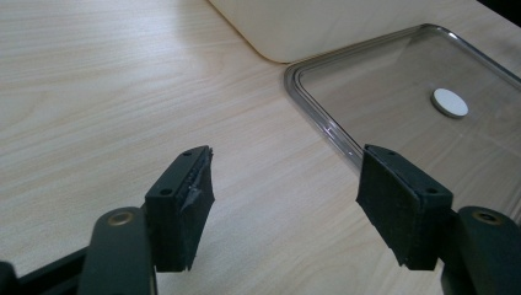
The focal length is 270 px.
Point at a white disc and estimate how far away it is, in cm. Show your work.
Position in the image: (449, 103)
Edge pixels: (432, 95), (467, 112)
Size in pixels = √((467 − 432)² + (112 − 95)²) = 39 px
True size ≈ 3.7 cm
Distance = focal length × true size ÷ size in pixels = 270 × 3.7 ÷ 39 = 25.6 cm
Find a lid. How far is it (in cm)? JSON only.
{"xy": [363, 89], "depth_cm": 24.3}
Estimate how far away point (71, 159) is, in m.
0.14
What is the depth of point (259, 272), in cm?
13.4
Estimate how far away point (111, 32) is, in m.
0.20
